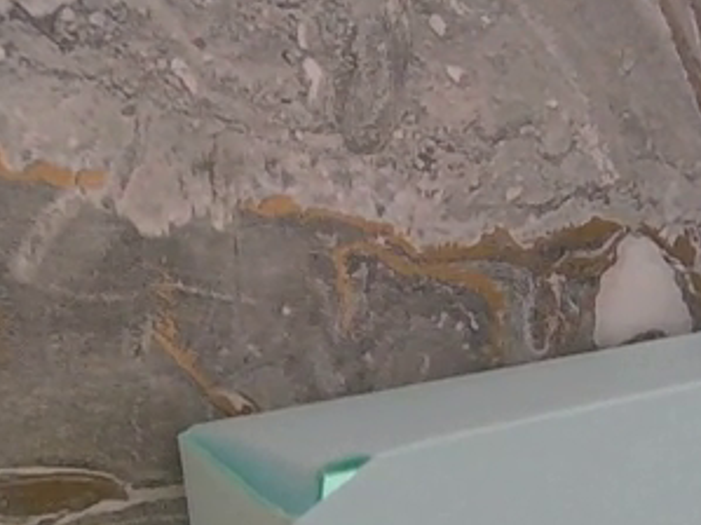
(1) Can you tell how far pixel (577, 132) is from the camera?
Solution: 14.2 cm
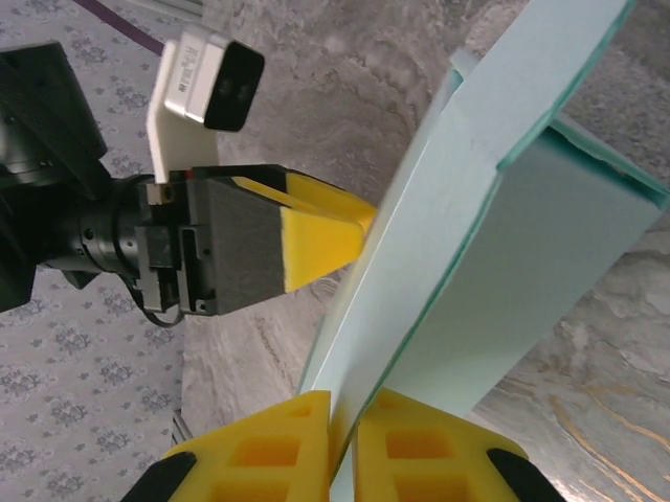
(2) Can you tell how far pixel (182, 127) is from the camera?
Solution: 20.2 cm
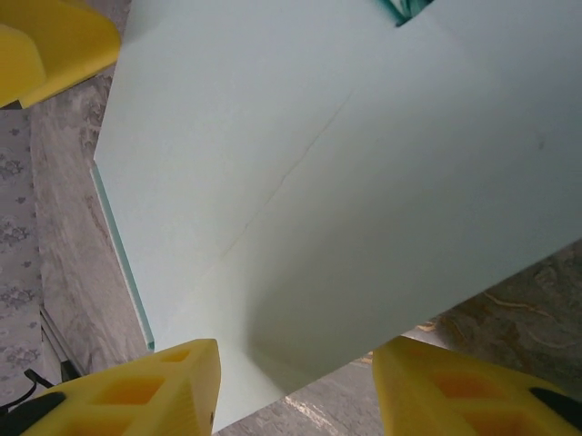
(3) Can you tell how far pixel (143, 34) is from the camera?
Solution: 13.7 cm
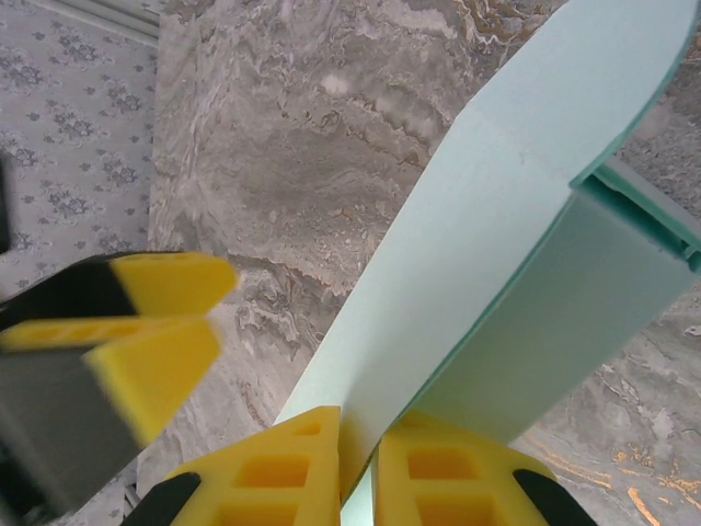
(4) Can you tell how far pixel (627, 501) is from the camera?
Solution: 15.2 cm
